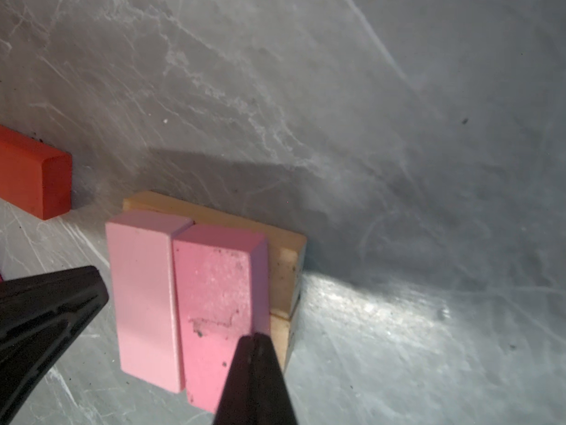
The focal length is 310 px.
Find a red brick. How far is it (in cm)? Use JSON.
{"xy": [17, 166], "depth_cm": 14.9}
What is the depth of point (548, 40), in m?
0.08
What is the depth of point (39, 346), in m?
0.11
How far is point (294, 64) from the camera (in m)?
0.11
